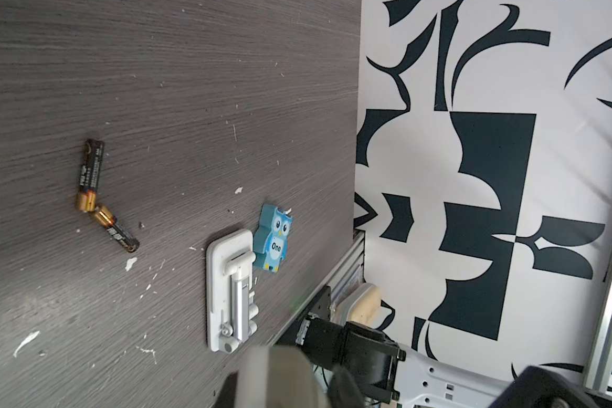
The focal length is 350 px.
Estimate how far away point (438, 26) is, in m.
0.631
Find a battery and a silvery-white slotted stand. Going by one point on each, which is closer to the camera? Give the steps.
Battery: at (95, 147), depth ≈ 22.4 cm
Silvery-white slotted stand: at (232, 309), depth ≈ 36.6 cm
Compare the depths: 22.4 < 36.6
Closer: battery
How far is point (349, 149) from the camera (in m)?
0.658
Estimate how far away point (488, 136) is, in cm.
63.4
